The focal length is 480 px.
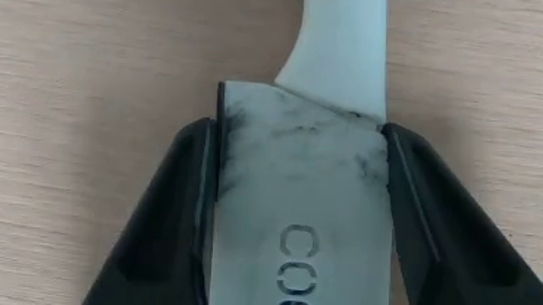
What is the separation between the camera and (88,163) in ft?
0.459

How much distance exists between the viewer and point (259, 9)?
0.149 meters

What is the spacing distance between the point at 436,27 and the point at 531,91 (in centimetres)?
3.6

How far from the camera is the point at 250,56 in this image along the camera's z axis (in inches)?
5.76

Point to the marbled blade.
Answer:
(304, 255)

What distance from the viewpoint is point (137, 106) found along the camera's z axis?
0.143 metres

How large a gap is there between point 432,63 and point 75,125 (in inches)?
4.38

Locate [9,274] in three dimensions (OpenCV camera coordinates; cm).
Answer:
(-7.6, 3.5, 13.5)

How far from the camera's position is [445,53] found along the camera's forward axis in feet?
0.491

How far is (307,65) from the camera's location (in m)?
0.135

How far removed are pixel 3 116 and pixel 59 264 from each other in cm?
4.8

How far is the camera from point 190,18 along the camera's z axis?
14.8cm

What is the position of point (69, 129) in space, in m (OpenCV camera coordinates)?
(-0.061, -0.007, 0.141)

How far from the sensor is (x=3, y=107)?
0.465ft

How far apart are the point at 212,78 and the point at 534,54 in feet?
0.334
